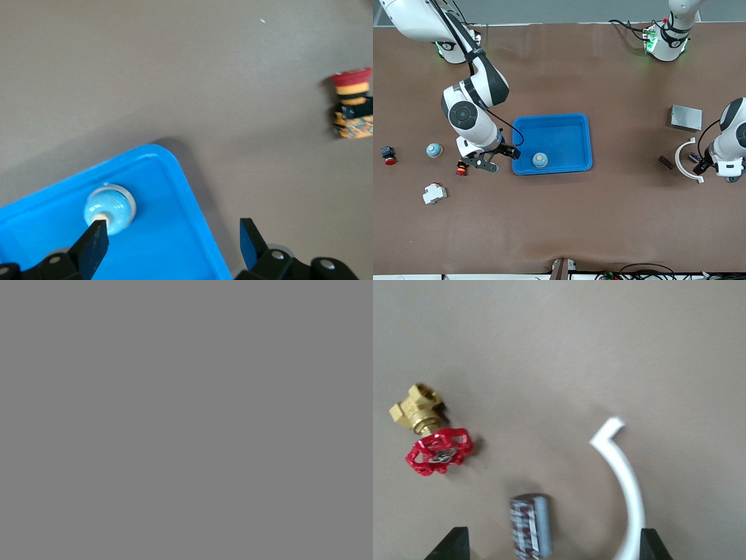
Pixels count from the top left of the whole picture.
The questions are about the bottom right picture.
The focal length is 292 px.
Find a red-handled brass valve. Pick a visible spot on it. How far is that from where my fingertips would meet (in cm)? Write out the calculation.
Where the fingertips would meet: pixel (554, 543), depth ≈ 16.4 cm
Red-handled brass valve: pixel (432, 443), depth ≈ 21.8 cm
Ahead = object depth - fingertip depth = 21.8 - 16.4 = 5.4 cm
Right of the fingertips ≈ -9.5 cm
Down from the fingertips ≈ -5.5 cm
Total distance = sqrt(ahead^2 + right^2 + down^2) = sqrt(5.4^2 + (-9.5)^2 + (-5.5)^2) = 12.2 cm
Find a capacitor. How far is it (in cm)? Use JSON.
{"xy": [530, 525], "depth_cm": 22.9}
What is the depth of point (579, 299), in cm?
23.6
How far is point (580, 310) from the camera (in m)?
0.236
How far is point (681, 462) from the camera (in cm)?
23.0
